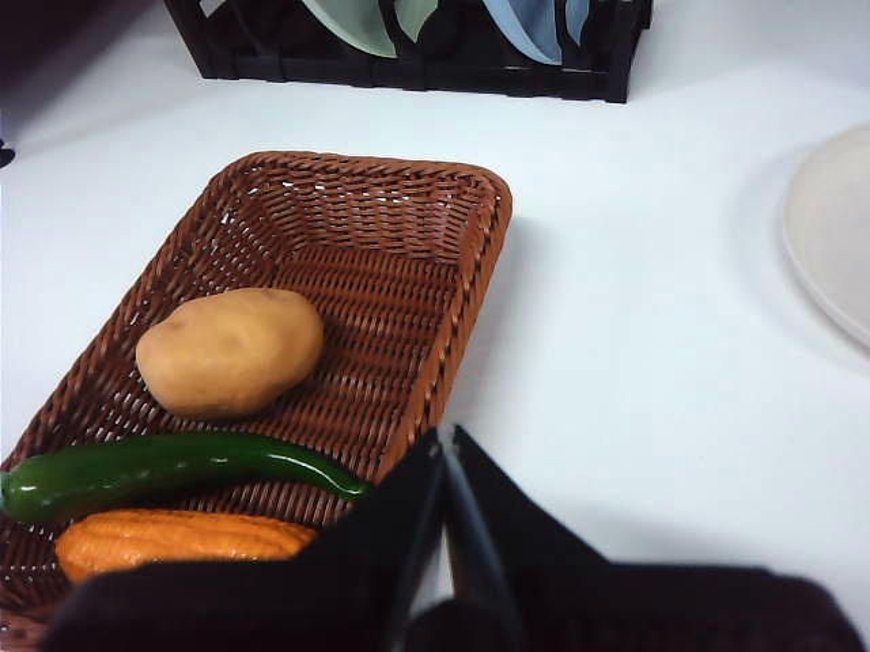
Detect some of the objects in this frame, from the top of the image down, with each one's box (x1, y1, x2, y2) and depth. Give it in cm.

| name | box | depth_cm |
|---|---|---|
| black dish rack | [164, 0, 652, 103] | 53.5 |
| white plate | [784, 124, 870, 346] | 36.6 |
| brown wicker basket | [0, 152, 511, 621] | 39.7 |
| yellow potato | [136, 288, 324, 418] | 29.7 |
| green chili pepper | [0, 432, 371, 523] | 26.4 |

